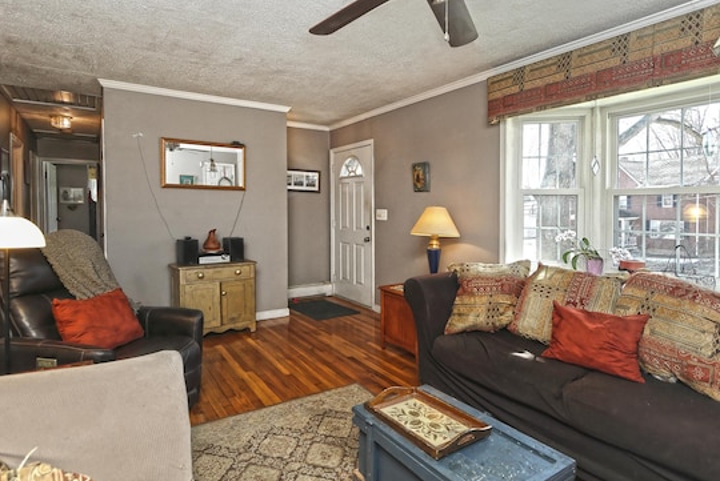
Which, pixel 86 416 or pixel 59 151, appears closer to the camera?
pixel 86 416

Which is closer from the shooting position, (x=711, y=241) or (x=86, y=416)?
(x=86, y=416)

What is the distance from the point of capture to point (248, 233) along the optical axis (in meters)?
4.60

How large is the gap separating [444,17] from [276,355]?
2818 millimetres

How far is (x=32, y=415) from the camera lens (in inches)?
44.6

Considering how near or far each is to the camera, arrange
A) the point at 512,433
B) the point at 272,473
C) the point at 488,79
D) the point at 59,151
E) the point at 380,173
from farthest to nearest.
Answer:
the point at 59,151 > the point at 380,173 > the point at 488,79 > the point at 272,473 > the point at 512,433

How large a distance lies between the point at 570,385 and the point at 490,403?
19.2 inches

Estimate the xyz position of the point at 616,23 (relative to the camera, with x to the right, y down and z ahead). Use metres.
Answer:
(1.62, -1.37, 2.62)

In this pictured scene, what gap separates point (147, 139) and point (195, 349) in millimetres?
2454

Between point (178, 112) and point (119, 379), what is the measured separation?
352cm

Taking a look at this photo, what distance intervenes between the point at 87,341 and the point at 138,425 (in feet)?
4.63

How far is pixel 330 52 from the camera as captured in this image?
3124mm

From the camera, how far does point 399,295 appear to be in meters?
3.45

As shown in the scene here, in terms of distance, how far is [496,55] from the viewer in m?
3.14

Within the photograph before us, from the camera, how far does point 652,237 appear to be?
287cm

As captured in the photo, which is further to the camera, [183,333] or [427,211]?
[427,211]

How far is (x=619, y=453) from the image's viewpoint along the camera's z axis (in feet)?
5.56

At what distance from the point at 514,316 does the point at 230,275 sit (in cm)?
271

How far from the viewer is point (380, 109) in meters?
4.77

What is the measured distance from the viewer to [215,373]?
10.2 feet

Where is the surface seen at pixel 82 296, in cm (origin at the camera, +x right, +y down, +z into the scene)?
(-171, 34, 255)

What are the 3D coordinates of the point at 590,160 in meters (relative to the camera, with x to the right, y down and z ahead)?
(1.75, -0.61, 3.17)

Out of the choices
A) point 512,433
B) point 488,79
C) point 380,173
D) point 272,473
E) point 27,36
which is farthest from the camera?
point 380,173
